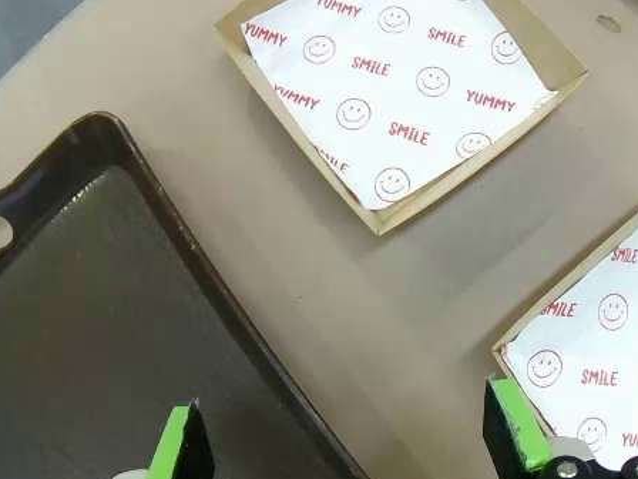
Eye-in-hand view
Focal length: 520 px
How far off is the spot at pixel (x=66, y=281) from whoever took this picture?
About 27.1 cm
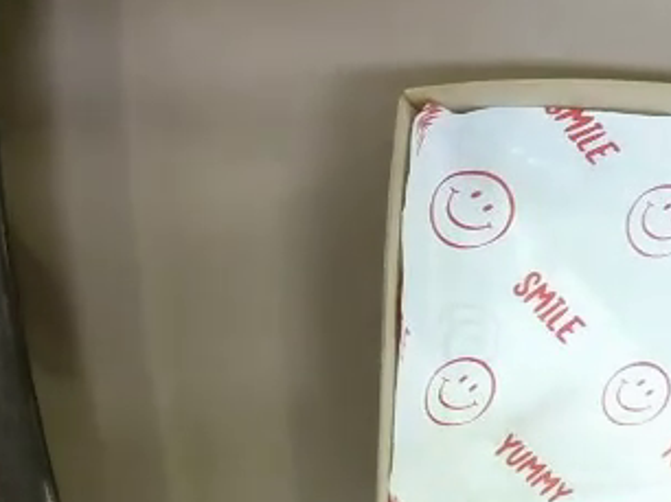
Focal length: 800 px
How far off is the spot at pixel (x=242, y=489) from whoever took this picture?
About 19.1 cm
